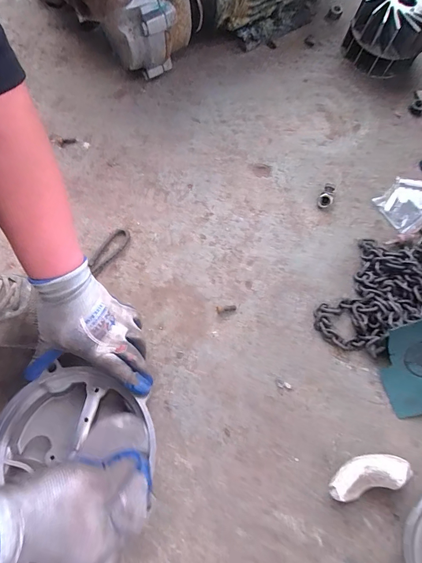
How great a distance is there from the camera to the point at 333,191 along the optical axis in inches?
23.03

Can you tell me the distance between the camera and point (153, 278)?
533 mm

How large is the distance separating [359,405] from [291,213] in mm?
312

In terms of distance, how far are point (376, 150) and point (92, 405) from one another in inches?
25.26

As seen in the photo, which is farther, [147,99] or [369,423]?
[147,99]

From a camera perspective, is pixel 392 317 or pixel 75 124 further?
pixel 75 124

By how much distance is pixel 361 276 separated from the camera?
544mm

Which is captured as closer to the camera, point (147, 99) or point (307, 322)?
point (307, 322)

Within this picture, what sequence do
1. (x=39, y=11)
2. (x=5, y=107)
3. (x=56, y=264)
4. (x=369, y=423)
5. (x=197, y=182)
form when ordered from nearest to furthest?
1. (x=5, y=107)
2. (x=56, y=264)
3. (x=369, y=423)
4. (x=197, y=182)
5. (x=39, y=11)

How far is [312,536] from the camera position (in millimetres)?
455

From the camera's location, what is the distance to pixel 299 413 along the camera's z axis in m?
0.50

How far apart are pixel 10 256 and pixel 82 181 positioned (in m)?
0.18

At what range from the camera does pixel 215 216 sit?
0.56 m

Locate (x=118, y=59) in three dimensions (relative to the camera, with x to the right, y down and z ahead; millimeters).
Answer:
(-182, -429, 607)

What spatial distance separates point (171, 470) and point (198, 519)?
6.7 cm

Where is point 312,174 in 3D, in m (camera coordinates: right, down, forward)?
(0.176, -0.193, 0.602)

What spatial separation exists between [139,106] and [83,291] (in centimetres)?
41.0

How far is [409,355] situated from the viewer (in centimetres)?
50.5

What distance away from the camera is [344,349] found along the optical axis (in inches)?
20.44

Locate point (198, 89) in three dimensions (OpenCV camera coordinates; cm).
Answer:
(-2.8, -37.2, 62.3)

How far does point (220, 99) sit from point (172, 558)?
2.388 feet

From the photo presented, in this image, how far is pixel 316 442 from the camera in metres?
0.49

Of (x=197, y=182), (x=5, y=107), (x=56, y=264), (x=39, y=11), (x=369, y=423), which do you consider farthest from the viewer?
(x=39, y=11)
